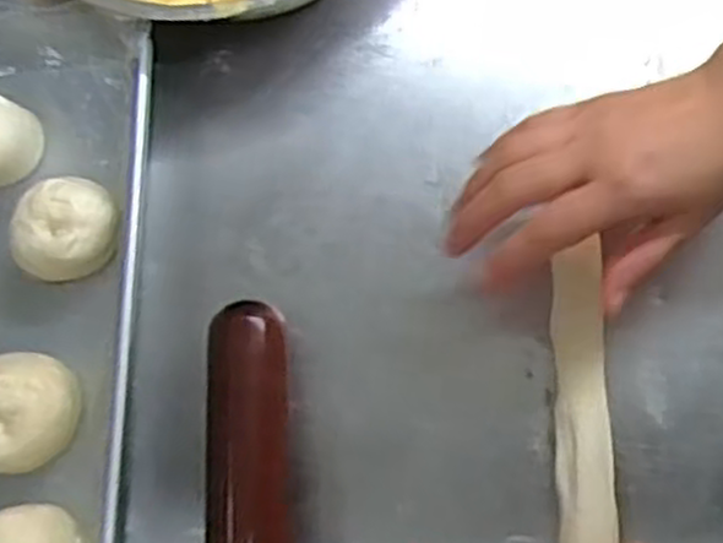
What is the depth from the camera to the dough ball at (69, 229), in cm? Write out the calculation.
Edge pixels: (9, 229), (117, 229)
Real size across the line of sight: about 5.9 cm
Size in pixels = 117 - 9 = 108 px
Focal length: about 910 px
Distance from the camera = focal length * real size / size in pixels = 910 * 5.9 / 108 = 49.7 cm
